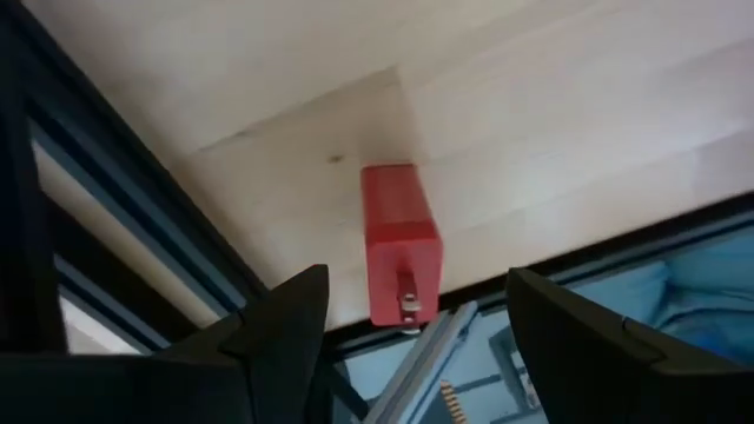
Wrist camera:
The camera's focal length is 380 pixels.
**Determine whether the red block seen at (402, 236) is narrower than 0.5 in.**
No

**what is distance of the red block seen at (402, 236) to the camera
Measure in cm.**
13.4

